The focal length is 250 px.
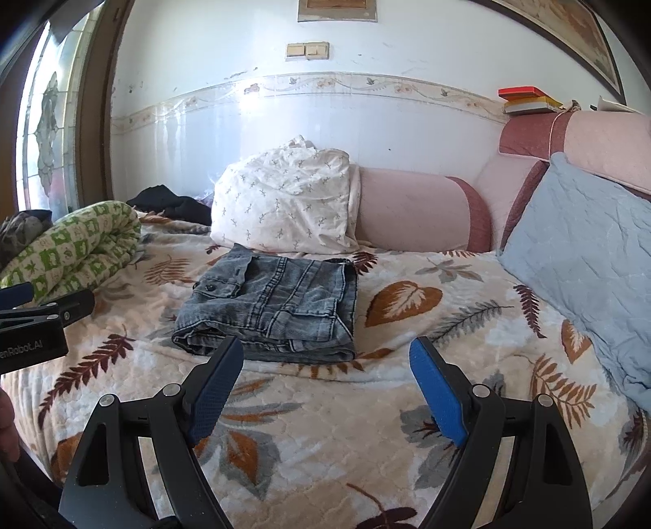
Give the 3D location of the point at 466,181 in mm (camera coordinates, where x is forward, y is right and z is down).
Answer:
(826, 567, -357)

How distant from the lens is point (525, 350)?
0.255 metres

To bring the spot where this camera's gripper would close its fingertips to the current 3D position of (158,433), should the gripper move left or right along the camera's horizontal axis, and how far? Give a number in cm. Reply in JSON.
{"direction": "left", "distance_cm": 4.7}

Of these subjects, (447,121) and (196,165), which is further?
(196,165)

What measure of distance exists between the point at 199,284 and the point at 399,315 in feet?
0.962

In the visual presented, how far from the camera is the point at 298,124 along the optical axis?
0.814 m

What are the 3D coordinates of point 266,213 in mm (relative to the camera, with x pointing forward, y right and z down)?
(564, -133, -135)

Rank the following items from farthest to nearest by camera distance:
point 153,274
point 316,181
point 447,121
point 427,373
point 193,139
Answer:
point 193,139
point 447,121
point 316,181
point 153,274
point 427,373

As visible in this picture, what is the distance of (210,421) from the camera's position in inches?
2.77

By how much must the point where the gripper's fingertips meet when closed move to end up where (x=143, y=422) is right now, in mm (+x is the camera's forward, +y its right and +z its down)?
(-76, -59, 12)

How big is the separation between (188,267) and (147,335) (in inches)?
9.23

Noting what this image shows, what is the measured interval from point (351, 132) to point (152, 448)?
980mm

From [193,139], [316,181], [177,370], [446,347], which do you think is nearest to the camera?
[177,370]

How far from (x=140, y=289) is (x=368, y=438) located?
453mm

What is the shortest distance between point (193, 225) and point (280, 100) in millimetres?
573

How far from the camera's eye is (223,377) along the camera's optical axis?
3.43 inches

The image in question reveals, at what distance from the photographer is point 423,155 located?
81.3 cm

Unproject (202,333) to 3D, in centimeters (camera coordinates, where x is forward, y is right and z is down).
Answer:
(25.1, -13.6, 7.0)

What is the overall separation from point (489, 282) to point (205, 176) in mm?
1074

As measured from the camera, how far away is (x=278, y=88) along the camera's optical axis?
0.754m

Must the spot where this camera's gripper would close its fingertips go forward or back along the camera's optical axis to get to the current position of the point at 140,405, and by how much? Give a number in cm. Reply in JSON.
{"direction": "back", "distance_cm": 7.0}

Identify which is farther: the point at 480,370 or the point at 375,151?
the point at 375,151

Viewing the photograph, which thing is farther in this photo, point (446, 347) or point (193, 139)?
point (193, 139)

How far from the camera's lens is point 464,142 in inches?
30.06

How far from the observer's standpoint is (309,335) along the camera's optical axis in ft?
0.836

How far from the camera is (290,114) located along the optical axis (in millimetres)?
799

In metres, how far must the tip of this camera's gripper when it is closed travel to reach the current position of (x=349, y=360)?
0.165
